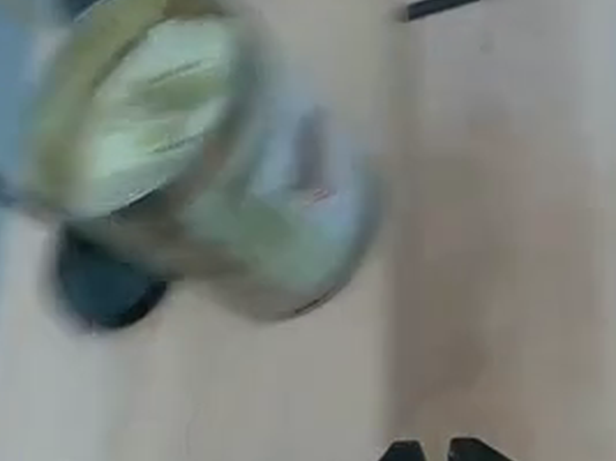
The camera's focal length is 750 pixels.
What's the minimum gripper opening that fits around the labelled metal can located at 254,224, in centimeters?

6.8 cm

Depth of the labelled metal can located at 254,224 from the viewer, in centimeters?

20.2 cm

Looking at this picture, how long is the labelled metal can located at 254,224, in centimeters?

11.0 cm

